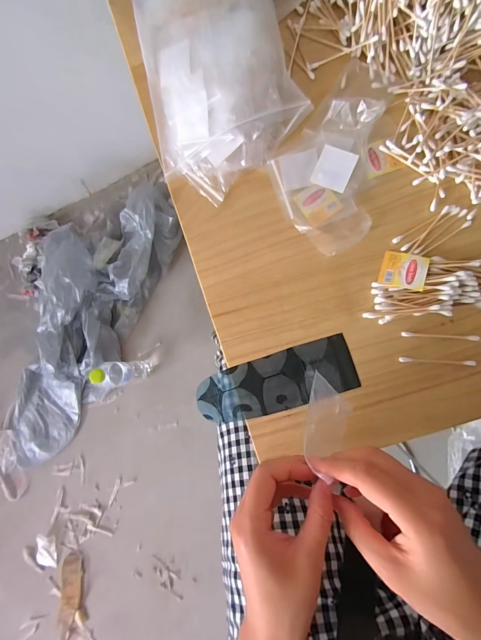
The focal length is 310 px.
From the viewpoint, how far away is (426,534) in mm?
192

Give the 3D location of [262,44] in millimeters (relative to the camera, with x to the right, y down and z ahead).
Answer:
(22, -275, 311)

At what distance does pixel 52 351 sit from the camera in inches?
33.71

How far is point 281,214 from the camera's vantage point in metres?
0.347

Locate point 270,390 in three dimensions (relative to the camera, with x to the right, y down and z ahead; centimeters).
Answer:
(3.2, 7.7, 34.2)

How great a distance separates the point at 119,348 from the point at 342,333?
0.750 m

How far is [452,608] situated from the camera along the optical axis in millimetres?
190

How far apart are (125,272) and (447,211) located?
2.363 ft

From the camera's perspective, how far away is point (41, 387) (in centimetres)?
92.2

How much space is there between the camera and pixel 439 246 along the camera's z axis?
32.9 centimetres

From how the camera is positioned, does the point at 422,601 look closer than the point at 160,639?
Yes

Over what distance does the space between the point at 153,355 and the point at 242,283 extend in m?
0.635

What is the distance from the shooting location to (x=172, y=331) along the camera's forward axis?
91.0cm

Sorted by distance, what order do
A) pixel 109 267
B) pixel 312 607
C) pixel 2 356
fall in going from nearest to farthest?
pixel 312 607
pixel 109 267
pixel 2 356

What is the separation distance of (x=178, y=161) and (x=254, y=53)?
129mm

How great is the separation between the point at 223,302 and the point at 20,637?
127.3 centimetres

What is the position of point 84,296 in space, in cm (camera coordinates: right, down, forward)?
(-41.7, -6.4, 83.4)

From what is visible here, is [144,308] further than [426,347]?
Yes

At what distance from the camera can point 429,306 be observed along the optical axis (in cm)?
31.6

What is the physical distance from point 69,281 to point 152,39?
0.596 m

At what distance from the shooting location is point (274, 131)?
0.350m

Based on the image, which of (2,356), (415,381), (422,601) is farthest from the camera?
(2,356)

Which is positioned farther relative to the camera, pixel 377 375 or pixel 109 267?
pixel 109 267
